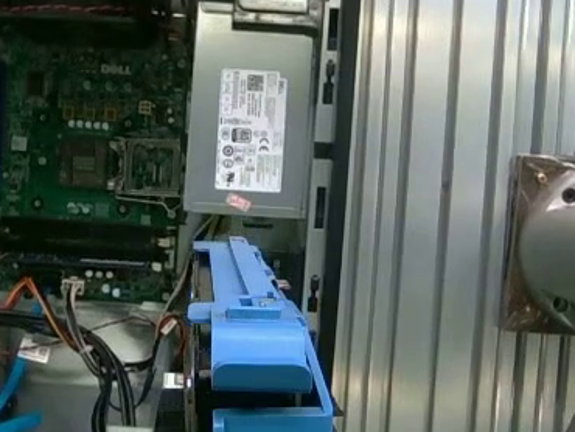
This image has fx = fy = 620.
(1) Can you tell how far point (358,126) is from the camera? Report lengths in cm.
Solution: Estimated at 57.0 cm.
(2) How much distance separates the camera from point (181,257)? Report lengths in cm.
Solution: 54.0 cm, roughly.
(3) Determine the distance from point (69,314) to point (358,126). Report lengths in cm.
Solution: Straight line: 30.0 cm.
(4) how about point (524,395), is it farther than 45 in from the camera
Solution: no
